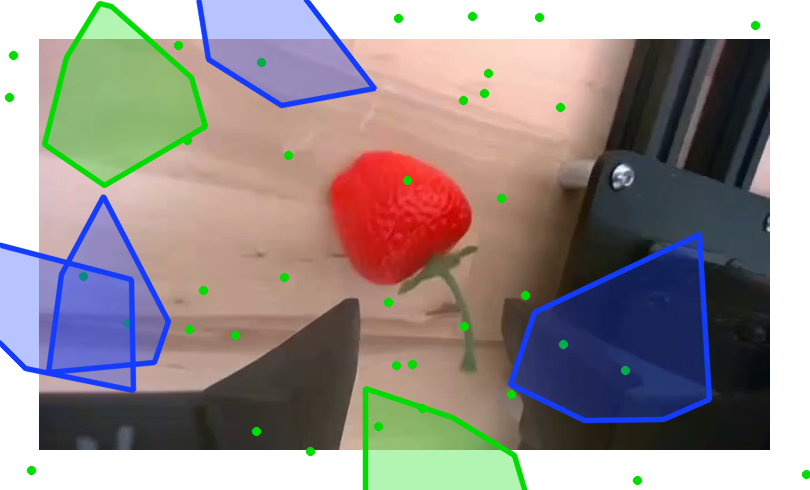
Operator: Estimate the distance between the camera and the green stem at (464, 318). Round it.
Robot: ~6 inches
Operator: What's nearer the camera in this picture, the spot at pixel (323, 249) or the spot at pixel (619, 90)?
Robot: The spot at pixel (323, 249)
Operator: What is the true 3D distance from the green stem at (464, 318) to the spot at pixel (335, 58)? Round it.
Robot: ~4 inches
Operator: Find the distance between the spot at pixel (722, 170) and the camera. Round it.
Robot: ~7 inches
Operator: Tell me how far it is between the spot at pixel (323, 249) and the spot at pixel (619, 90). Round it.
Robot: ~6 inches
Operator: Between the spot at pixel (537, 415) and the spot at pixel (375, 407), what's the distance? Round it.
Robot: ~3 inches
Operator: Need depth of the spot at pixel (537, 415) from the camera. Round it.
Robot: ~3 inches
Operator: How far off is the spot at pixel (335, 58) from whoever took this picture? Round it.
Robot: ~5 inches
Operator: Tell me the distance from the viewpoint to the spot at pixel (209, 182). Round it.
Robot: ~5 inches
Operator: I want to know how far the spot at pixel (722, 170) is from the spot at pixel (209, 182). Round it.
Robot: ~9 inches
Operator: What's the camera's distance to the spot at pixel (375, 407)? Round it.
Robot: ~6 inches
